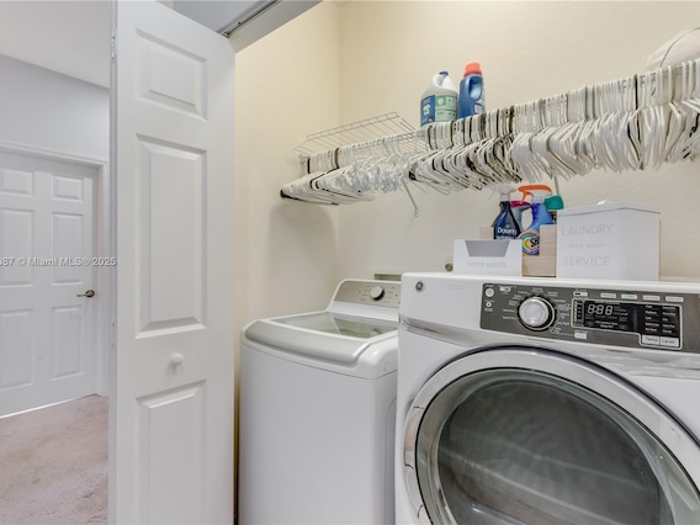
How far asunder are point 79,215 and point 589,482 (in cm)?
360

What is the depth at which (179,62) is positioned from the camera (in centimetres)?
118

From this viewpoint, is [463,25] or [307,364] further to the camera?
[463,25]

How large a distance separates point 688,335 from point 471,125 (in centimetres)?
84

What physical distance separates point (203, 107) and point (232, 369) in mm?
967

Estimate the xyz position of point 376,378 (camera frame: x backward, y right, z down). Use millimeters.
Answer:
(-1017, 77, 338)

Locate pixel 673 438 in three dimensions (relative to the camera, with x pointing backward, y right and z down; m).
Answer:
(-0.56, 0.52, 0.28)

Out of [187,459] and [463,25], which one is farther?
[463,25]

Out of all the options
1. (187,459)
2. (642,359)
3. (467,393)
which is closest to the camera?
(642,359)

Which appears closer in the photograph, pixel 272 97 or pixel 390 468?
pixel 390 468

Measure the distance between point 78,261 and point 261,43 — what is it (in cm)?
247

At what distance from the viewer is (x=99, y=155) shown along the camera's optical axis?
288 cm

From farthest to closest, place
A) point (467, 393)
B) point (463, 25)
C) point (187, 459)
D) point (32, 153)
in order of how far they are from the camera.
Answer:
1. point (32, 153)
2. point (463, 25)
3. point (187, 459)
4. point (467, 393)

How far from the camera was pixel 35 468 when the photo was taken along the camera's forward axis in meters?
2.01

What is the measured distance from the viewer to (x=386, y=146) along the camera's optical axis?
1412 millimetres

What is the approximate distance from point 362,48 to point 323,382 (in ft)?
5.91

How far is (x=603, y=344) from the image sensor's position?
62cm

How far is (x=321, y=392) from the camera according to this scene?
3.65ft

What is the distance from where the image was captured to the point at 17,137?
8.34ft

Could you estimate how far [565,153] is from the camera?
938 millimetres

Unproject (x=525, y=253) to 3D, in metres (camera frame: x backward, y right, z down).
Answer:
(-0.99, 0.50, -0.03)

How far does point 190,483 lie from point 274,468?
29 centimetres

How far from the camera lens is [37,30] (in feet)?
7.05
